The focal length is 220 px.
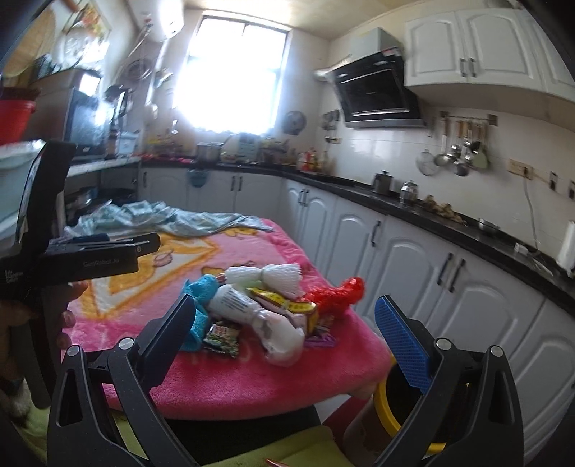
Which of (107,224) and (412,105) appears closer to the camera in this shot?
(107,224)

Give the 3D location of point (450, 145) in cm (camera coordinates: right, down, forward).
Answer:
(103.8, -57.1, 100.8)

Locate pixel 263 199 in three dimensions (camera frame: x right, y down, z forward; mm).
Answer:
(-202, -328, 1961)

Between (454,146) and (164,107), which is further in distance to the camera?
(164,107)

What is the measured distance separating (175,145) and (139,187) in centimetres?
62.2

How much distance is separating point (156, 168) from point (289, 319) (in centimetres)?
171.8

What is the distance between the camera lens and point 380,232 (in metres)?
0.96

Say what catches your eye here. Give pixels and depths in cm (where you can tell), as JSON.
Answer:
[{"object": "yellow-rimmed bin", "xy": [386, 406], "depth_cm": 24.6}, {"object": "yellow wrapper", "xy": [288, 304], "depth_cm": 34.8}, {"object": "black countertop", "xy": [449, 225]}]

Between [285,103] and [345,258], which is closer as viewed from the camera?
[345,258]

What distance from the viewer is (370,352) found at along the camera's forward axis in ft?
1.02

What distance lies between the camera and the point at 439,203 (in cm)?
113.5

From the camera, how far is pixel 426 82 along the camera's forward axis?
819 millimetres

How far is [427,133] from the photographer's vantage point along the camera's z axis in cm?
115.9

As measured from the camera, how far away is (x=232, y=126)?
2.09 meters

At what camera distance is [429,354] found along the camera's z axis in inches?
2.53

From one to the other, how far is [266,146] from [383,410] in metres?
2.42

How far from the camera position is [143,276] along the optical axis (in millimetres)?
401

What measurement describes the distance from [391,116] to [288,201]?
111.1cm
